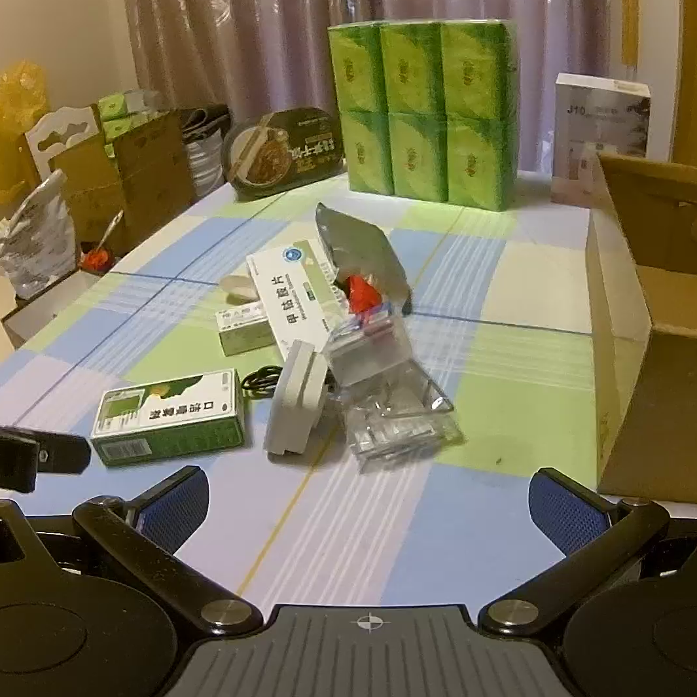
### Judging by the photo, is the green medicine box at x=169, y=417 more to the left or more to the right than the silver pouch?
left

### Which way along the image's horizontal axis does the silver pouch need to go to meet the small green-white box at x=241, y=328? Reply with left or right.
left

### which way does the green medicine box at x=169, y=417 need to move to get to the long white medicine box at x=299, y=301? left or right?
right

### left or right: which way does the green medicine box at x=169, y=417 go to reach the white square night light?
right

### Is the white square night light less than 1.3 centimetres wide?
no

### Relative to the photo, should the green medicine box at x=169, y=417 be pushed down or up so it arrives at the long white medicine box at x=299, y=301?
up

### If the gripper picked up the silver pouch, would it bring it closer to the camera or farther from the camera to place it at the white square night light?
closer

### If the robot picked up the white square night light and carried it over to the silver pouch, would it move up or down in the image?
up

